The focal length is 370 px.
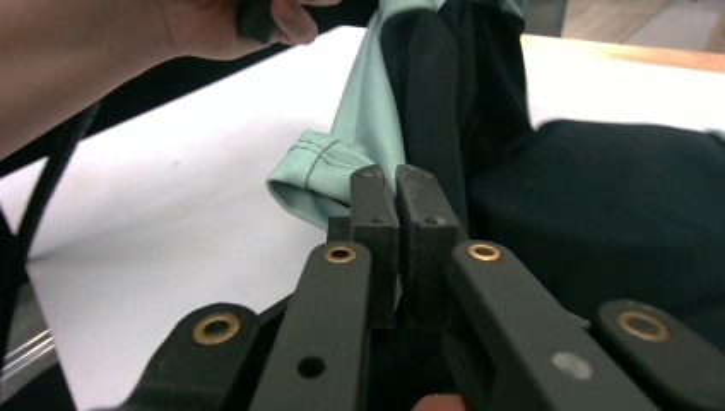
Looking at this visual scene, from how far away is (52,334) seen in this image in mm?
221

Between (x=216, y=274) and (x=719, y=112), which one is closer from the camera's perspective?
(x=216, y=274)

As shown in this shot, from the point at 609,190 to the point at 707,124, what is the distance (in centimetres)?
13.8

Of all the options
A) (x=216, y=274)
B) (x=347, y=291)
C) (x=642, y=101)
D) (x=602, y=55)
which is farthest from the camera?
(x=602, y=55)

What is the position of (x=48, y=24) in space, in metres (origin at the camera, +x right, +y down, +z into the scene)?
(-0.138, -0.079, 0.162)

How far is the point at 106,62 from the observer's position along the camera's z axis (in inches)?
7.17

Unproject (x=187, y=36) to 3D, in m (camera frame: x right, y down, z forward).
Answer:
(-0.091, -0.088, 0.193)

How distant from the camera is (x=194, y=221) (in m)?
0.278

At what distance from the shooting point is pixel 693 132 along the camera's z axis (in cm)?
24.6

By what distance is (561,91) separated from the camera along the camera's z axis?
1.114ft

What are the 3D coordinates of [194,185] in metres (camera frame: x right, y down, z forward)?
(-0.142, -0.016, 0.314)

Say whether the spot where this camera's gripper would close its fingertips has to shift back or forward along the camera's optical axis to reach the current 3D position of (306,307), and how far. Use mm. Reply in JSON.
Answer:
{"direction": "back", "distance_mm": 53}

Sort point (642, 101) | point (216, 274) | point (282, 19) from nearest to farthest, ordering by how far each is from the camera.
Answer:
point (282, 19), point (216, 274), point (642, 101)

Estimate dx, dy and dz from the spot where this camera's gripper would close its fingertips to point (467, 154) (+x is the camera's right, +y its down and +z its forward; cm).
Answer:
(6.0, -3.9, 13.0)

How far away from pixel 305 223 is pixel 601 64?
1.108 feet

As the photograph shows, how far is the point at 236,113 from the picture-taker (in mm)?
411

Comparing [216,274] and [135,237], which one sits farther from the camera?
[135,237]

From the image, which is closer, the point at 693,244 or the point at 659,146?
the point at 693,244

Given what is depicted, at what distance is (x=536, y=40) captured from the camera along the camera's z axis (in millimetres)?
493

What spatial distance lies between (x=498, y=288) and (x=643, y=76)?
0.387 m

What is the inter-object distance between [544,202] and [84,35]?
25.0 cm

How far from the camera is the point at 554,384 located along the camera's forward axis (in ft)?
0.149

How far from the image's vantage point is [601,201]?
0.209 m

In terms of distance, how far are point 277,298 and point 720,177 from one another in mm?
262

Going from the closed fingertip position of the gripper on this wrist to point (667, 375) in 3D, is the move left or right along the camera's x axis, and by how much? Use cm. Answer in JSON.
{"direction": "right", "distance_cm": 3.2}

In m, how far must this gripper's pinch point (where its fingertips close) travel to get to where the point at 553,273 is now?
0.118

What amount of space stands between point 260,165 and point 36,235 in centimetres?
18.7
